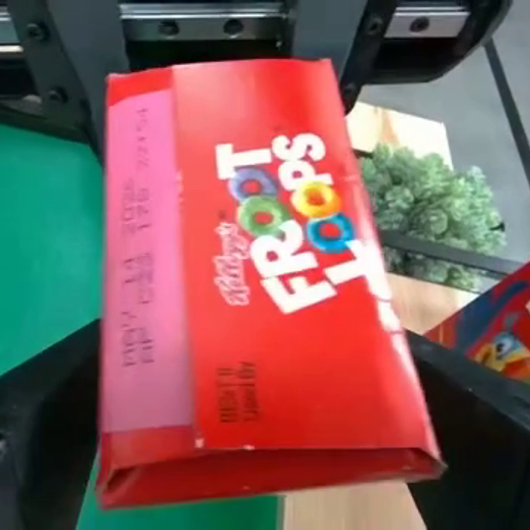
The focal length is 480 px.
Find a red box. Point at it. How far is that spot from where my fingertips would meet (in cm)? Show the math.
Where the fingertips would meet: at (251, 344), depth ≈ 10.9 cm
Red box: at (261, 402), depth ≈ 5.9 cm
Ahead = object depth − fingertip depth = 5.9 − 10.9 = -5.0 cm
Right of the fingertips ≈ -0.4 cm
Down from the fingertips ≈ -0.1 cm
Total distance = √(ahead² + right² + down²) = √((-5.0)² + (-0.4)² + (-0.1)²) = 5.0 cm
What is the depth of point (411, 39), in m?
0.17
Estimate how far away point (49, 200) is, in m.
0.46
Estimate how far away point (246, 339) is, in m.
0.06
